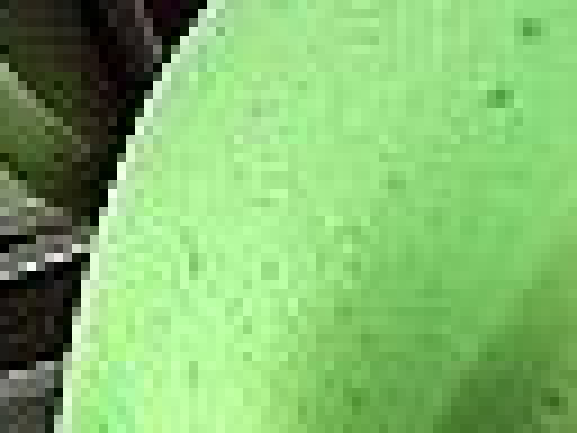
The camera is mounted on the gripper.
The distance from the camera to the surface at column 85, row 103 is 175 millimetres.
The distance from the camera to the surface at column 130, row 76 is 193 millimetres.
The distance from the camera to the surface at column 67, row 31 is 177 millimetres.
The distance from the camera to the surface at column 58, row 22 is 174 millimetres.
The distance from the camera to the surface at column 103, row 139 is 175 millimetres.
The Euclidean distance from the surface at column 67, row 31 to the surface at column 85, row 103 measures 17 millimetres.
